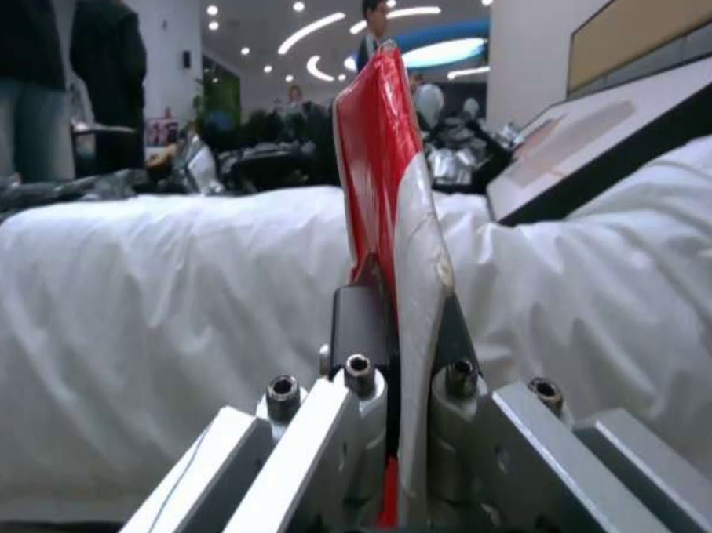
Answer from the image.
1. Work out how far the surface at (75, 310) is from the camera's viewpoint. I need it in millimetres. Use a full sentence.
The camera is separated from the surface at (75, 310) by 422 millimetres.
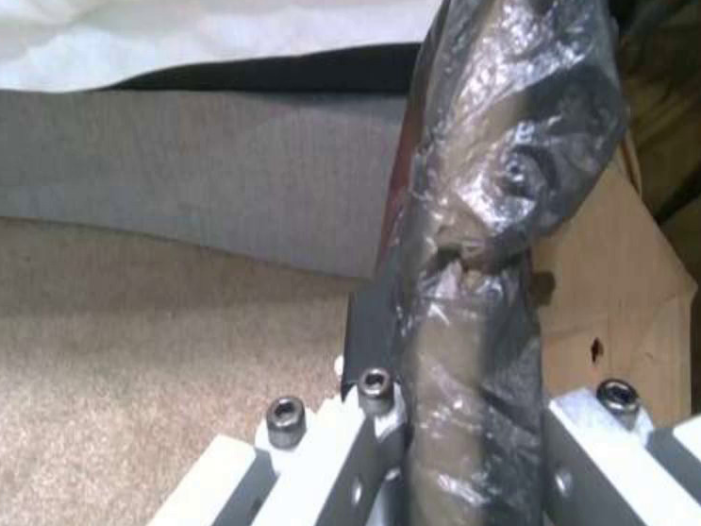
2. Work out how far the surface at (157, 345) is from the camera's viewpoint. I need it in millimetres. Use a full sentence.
The camera is separated from the surface at (157, 345) by 516 millimetres.
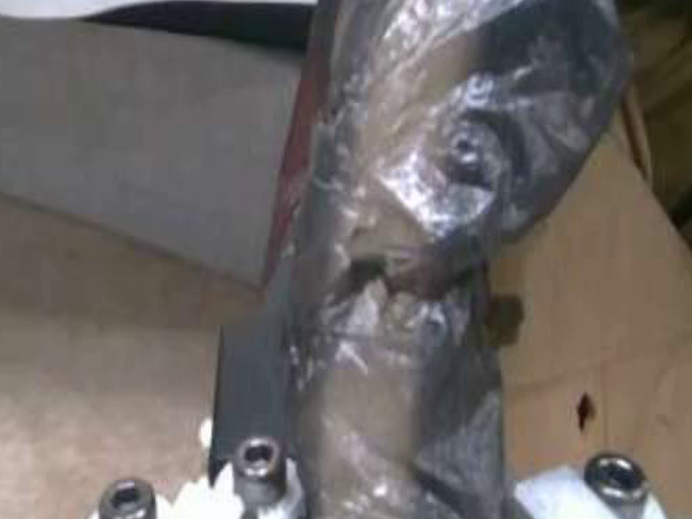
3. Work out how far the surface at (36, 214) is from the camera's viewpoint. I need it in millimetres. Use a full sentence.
The camera is separated from the surface at (36, 214) by 586 millimetres.
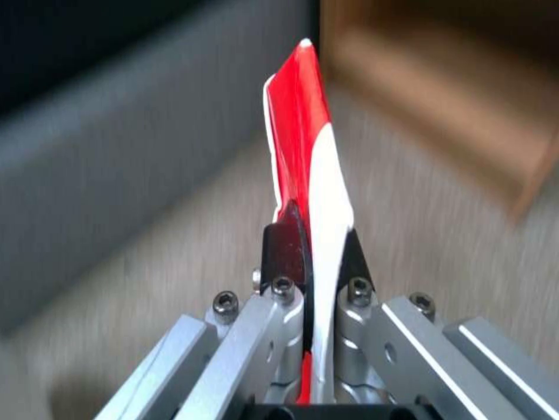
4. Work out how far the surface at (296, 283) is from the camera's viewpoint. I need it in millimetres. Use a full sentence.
The camera is separated from the surface at (296, 283) by 104 millimetres.
